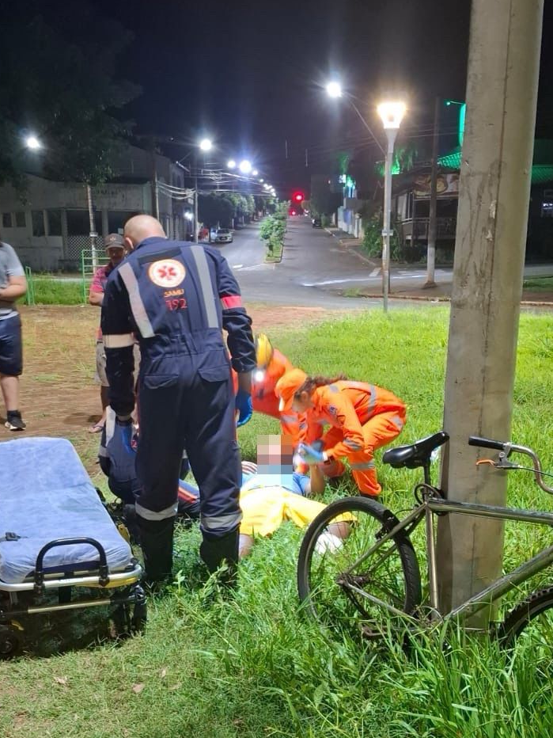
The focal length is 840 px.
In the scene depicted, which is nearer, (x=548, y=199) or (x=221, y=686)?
(x=221, y=686)

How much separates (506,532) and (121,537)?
2.21 m

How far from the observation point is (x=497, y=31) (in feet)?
10.0

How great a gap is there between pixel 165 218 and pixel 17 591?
5366 centimetres

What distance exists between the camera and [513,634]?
3.01 metres

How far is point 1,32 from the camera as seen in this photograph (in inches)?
1328

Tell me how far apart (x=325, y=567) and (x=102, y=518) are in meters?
1.16

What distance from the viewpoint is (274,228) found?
54.8m

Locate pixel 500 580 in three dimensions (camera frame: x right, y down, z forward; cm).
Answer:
(86, 81, 314)

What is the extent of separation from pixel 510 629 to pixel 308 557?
1204 mm

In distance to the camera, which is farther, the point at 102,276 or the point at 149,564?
the point at 102,276

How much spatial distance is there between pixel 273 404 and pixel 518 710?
376cm

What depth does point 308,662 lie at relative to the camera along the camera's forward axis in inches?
131

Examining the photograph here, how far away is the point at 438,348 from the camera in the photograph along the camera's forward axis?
42.1ft

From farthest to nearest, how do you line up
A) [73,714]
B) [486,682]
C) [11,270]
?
[11,270]
[73,714]
[486,682]

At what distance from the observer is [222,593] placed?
167 inches

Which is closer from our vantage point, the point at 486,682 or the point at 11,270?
the point at 486,682

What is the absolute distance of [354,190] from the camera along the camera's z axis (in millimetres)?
77454

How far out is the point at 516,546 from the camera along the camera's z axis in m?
4.45

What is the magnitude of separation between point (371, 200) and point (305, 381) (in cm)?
6003

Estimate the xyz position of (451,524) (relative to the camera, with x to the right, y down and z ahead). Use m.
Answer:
(0.70, 0.62, 3.30)

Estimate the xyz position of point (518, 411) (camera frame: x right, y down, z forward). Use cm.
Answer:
(249, 44, 852)

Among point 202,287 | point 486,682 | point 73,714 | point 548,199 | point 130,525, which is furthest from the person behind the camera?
point 548,199
